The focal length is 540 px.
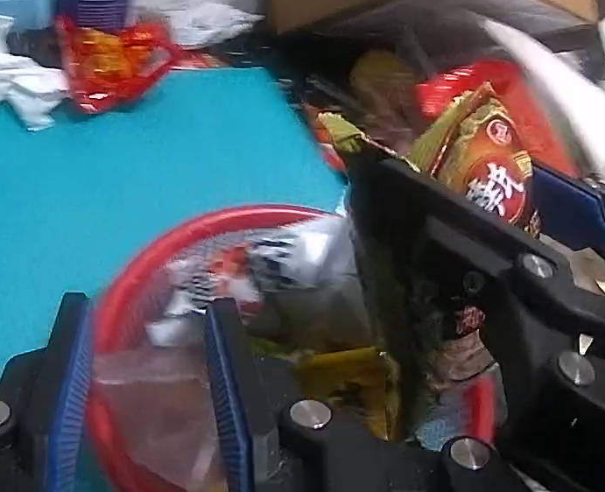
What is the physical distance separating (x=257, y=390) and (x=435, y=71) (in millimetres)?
373

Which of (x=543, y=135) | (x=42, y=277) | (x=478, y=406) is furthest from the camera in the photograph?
(x=543, y=135)

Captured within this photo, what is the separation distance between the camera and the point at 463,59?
0.408 metres

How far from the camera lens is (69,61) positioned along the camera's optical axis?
324 millimetres

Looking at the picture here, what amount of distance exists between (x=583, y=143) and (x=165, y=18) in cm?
33.0

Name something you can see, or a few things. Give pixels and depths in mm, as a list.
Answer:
- packet (488, 151): 142 mm
- red bowl (216, 216): 248 mm

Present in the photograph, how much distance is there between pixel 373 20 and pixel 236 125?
0.150m

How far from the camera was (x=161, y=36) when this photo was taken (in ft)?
1.213

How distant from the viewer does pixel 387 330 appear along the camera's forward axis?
0.138 metres

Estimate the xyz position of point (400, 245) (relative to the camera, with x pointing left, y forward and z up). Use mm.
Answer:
(-23, 124, 0)

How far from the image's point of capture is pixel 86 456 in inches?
8.33

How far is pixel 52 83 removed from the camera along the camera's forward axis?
0.311 meters

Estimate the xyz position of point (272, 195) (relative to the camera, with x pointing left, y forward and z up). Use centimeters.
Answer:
(1.9, 35.1, 3.3)

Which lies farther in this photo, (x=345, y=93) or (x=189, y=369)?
(x=345, y=93)

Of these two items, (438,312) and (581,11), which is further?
(581,11)

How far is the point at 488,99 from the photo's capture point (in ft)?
0.492

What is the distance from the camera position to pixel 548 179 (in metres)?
0.148

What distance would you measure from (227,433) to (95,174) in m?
0.262
